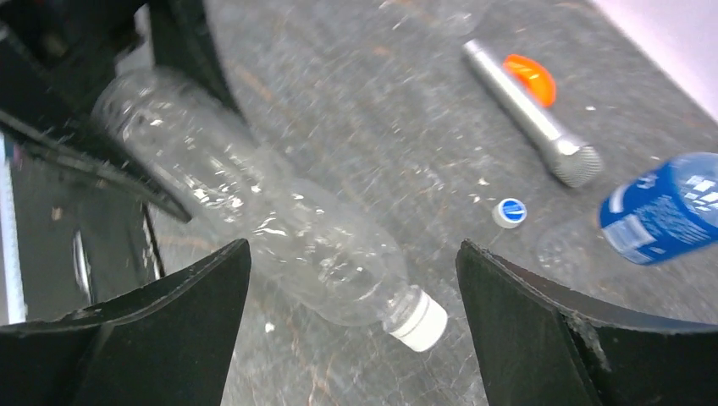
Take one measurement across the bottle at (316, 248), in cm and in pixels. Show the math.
Physical span ≈ 21.3 cm
Edge pixels: (108, 86), (435, 341)
Span in pixels = √((435 - 108)² + (341 - 86)²) = 415 px
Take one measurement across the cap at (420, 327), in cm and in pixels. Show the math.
Physical span ≈ 2.8 cm
Edge pixels: (407, 345), (438, 304)
Span in pixels = √((438 - 407)² + (345 - 304)²) = 51 px
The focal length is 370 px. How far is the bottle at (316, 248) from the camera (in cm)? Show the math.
Depth = focal length · physical span / span in pixels = 370 · 21.3 / 415 = 19.0 cm
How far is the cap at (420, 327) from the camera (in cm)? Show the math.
Depth = focal length · physical span / span in pixels = 370 · 2.8 / 51 = 20.3 cm
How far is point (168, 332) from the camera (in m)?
0.084
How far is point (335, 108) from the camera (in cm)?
45.3
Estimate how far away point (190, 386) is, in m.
0.095
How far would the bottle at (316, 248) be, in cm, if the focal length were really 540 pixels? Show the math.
Depth = focal length · physical span / span in pixels = 540 · 21.3 / 415 = 27.7 cm
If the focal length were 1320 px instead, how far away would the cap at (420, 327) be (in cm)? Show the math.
Depth = focal length · physical span / span in pixels = 1320 · 2.8 / 51 = 72.5 cm
